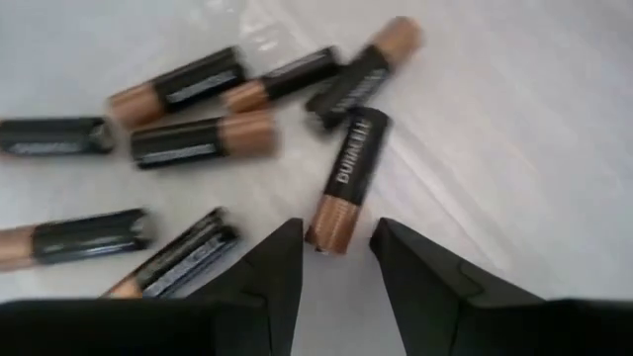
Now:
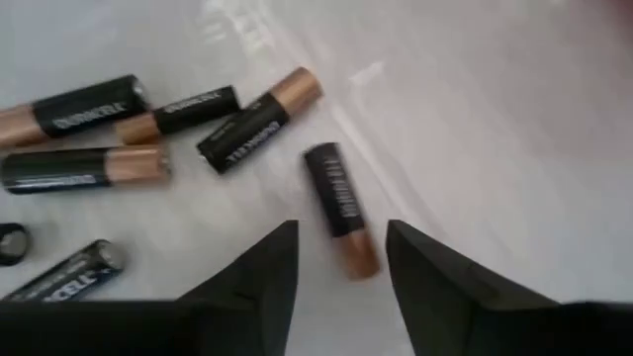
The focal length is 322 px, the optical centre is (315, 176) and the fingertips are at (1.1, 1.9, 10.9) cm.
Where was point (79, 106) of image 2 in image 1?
[190, 79]
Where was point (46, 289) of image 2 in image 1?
[180, 254]
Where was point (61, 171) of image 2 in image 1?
[183, 143]
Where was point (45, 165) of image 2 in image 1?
[168, 138]
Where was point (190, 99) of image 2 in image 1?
[294, 62]
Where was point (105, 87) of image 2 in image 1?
[213, 58]
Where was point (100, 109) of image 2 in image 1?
[210, 79]
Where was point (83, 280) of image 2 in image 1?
[213, 243]
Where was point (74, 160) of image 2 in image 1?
[193, 131]
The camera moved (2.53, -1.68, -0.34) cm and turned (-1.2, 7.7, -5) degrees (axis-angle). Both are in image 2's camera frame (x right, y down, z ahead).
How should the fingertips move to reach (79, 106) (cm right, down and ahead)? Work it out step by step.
In image 1: (190, 79)
Lens distortion: small
Without the rotation = (190, 79) rotated by (1.2, -7.7, 5) degrees = (146, 52)
Parallax in x = 146 - 79 = 67 px
Pixels from centre = 146 - 315 = -169 px
Depth = (focal length * move right - pixels from centre * move ahead) / parallax = (322 * 2.53 - (-169) * (-0.34)) / 67 = (814.66 - 57.46) / 67 = 757.2 / 67 = 11.3 cm
Right of the camera = (x - centre x) * depth / focal length = (79 - 315) * 11.3 / 322 = -8.3 cm
Down from the camera = (y - centre y) * depth / focal length = (106 - 176) * 11.3 / 322 = -2.5 cm
From the fingertips = (right, down, depth) - fingertips = (-8.3, -2.5, 11.3) - (1.1, 1.9, 10.9) = (-9.4, -4.4, 0.4) cm
Would the fingertips close on that exact spot? no
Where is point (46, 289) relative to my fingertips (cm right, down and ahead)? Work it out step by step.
In image 1: (180, 254)
Lens distortion: small
Without the rotation = (180, 254) rotated by (1.2, -7.7, 5) degrees = (120, 237)
Parallax in x = 120 - 46 = 74 px
Pixels from centre = 120 - 315 = -195 px
Depth = (focal length * move right - pixels from centre * move ahead) / parallax = (322 * 2.53 - (-195) * (-0.34)) / 74 = (814.66 - 66.3) / 74 = 748.36 / 74 = 10.1 cm
Right of the camera = (x - centre x) * depth / focal length = (46 - 315) * 10.1 / 322 = -8.4 cm
Down from the camera = (y - centre y) * depth / focal length = (289 - 176) * 10.1 / 322 = 3.5 cm
From the fingertips = (right, down, depth) - fingertips = (-8.4, 3.5, 10.1) - (1.1, 1.9, 10.9) = (-9.5, 1.6, -0.8) cm
Would the fingertips close on that exact spot? no
